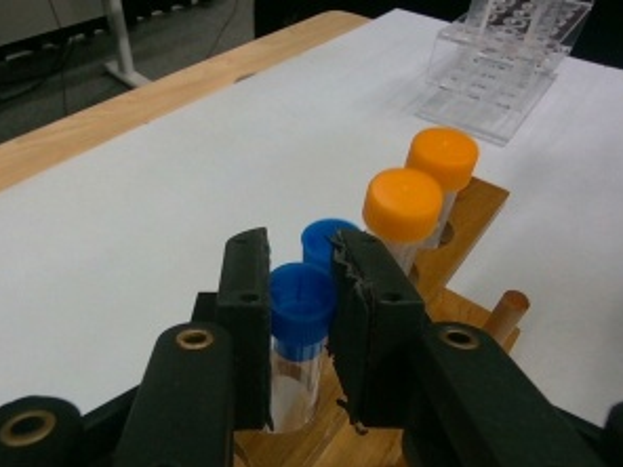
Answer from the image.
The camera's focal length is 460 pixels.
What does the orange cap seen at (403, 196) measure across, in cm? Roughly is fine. Roughly 2 centimetres
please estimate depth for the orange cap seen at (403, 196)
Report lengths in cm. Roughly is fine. Roughly 13 centimetres
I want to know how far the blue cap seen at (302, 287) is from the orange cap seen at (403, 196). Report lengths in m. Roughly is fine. Roughly 0.05 metres
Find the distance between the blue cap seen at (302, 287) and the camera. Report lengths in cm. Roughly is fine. Roughly 9 centimetres
